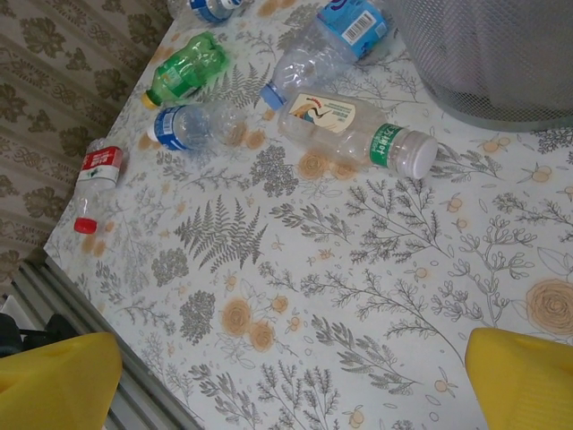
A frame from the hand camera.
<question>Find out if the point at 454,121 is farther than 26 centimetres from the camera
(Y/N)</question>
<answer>Y.</answer>
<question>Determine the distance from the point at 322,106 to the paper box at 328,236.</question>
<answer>Not in view.</answer>
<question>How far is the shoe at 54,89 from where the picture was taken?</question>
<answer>No shoe in view.</answer>
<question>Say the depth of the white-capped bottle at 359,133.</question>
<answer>Roughly 32.4 centimetres.</answer>
